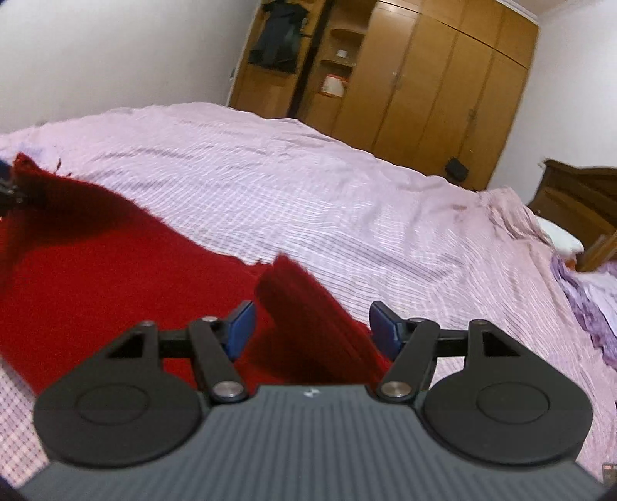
The z-distance from the camera to the point at (528, 206) is five feet.
The distance between the lens and the point at (267, 33) is eight feet.
The camera sees the point at (467, 57) at a depth of seven feet.
The front-to-back separation from the point at (536, 257) back to the point at (502, 210) is one foot.
The segment joining the point at (528, 206) and the point at (536, 257) has a length of four feet.
Measured from the camera, the closer of the point at (451, 407) and the point at (381, 165) is the point at (451, 407).
